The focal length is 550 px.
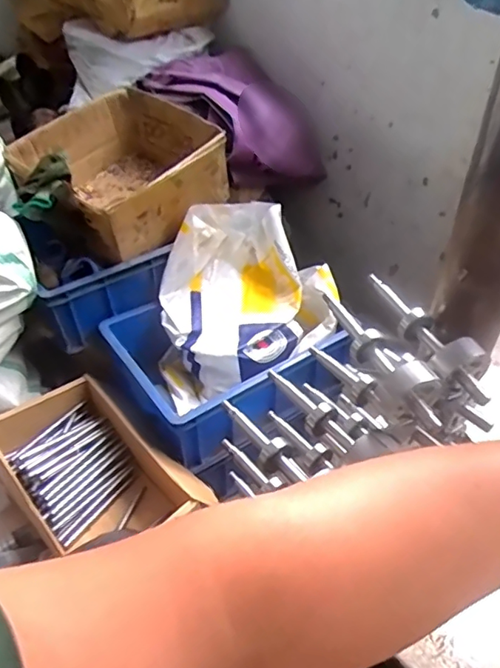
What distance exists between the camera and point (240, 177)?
1.215 meters

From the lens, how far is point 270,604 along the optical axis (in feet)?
0.713

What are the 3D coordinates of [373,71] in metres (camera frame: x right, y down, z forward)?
(0.263, -0.559, 1.170)

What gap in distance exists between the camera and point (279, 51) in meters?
1.400

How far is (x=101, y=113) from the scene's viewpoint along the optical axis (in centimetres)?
107.5

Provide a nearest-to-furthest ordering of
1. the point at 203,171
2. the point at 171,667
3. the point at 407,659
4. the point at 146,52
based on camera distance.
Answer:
the point at 171,667 < the point at 407,659 < the point at 203,171 < the point at 146,52

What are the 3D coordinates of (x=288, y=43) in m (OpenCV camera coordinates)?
(0.096, -0.719, 1.372)

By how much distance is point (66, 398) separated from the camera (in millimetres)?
1007

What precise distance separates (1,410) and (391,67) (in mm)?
990

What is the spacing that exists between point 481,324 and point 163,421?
1.840 ft

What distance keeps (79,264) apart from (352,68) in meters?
0.735

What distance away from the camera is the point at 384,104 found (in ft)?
3.852

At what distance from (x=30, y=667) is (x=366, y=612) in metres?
0.130

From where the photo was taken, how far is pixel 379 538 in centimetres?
23.5

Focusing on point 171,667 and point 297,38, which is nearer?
point 171,667

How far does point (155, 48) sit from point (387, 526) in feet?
4.474

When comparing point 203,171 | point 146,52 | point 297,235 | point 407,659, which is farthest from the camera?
point 297,235

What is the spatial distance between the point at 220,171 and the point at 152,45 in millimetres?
504

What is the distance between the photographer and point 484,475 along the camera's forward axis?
0.269 meters

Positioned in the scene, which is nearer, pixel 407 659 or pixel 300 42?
pixel 407 659

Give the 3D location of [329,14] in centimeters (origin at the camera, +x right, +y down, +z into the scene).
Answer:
(18.0, -71.6, 124.0)

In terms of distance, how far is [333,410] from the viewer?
465 millimetres
